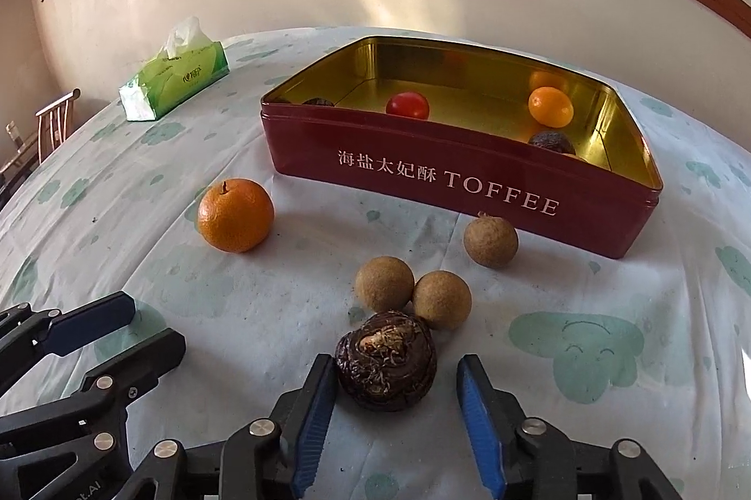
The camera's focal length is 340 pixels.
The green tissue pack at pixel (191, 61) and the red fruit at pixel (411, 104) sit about 31.6 cm from each other.
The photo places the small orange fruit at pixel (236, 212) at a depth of 14.4 cm.
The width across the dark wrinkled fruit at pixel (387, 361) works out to 3.4 cm.
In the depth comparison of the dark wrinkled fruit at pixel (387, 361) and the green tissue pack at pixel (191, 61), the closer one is the dark wrinkled fruit.
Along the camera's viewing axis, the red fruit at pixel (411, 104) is 21.3 cm out.
